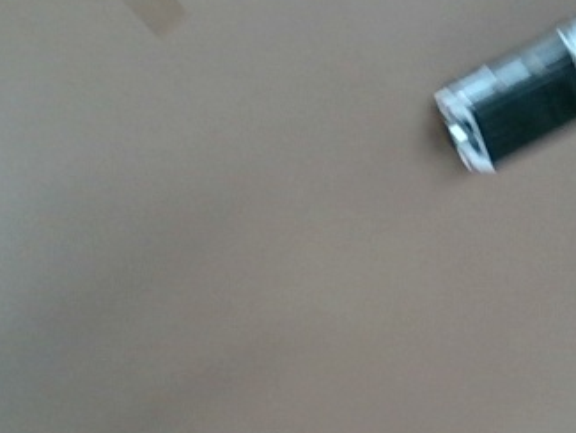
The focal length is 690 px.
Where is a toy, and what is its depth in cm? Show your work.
Location: (534, 91)
Edges: (521, 49), (563, 129)
Size in the image = √((563 − 521)² + (129 − 49)²) = 90 px
Real size ≈ 5.9 cm
Depth = focal length × real size / size in the image = 690 × 5.9 / 90 = 45.2 cm
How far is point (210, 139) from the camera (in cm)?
43.8
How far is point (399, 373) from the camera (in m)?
0.518
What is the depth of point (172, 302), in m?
0.474
